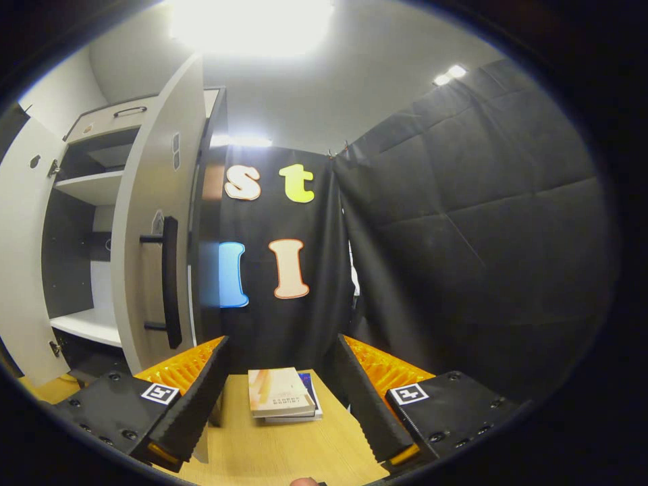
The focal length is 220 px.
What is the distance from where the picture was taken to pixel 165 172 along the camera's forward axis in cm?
19.4

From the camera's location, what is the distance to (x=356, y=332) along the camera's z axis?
0.935 m

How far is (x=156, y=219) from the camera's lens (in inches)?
7.26

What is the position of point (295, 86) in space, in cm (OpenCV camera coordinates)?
(-14.1, -138.4, 124.0)

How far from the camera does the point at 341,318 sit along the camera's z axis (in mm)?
955

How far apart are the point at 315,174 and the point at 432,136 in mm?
694

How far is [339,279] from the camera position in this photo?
0.998 m

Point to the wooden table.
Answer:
(271, 452)

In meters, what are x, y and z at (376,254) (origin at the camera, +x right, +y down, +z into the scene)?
(0.230, 0.056, 0.902)

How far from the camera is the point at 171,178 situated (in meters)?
0.222

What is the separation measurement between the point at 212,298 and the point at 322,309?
1.841 feet

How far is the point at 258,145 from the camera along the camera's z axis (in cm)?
106.6

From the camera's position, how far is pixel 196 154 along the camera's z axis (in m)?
0.336

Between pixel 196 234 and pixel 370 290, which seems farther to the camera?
pixel 370 290

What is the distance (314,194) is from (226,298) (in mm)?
723

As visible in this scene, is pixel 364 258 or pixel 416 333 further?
pixel 364 258

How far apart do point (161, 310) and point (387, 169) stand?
36.64 inches

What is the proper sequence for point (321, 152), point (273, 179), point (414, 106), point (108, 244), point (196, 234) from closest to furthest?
point (196, 234) → point (108, 244) → point (414, 106) → point (273, 179) → point (321, 152)
